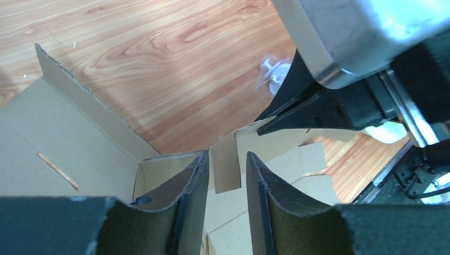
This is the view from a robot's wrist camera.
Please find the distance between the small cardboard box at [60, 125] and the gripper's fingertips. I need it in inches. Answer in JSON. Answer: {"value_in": 8.9}
